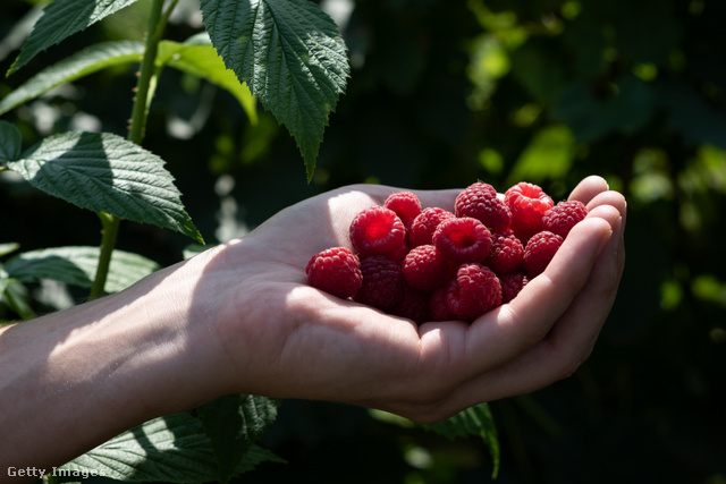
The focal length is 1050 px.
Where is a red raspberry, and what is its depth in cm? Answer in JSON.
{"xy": [526, 209], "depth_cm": 39.8}
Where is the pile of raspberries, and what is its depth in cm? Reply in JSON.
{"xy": [446, 252], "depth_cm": 37.5}
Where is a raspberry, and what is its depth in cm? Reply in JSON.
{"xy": [463, 239], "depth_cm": 37.6}
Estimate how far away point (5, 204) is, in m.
0.528
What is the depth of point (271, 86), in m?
0.310
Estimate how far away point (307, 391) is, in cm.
31.1
